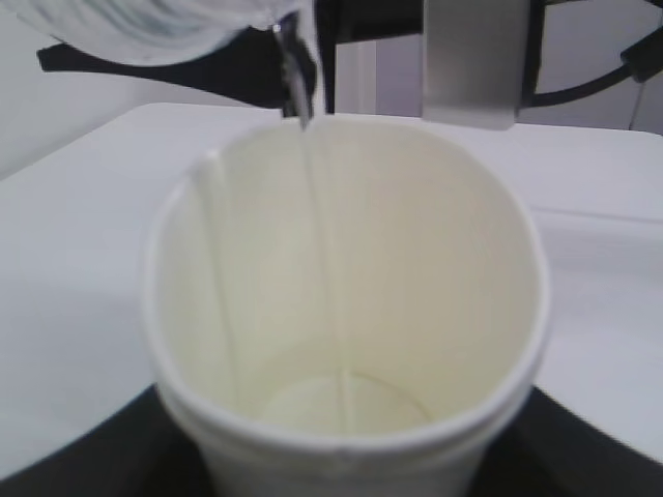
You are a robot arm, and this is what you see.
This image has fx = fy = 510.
Which one's further back, the surface at (587, 355) or the surface at (500, 458)? Answer: The surface at (587, 355)
Relative to the camera, is the surface at (125, 100) farther off than the surface at (22, 374)? Answer yes or no. Answer: Yes
Give me the range from the camera to the surface at (552, 385). (in centimetres) Answer: Approx. 23.9 cm
Depth reading at the surface at (25, 145) in centimetres? Answer: Approx. 47.1 cm
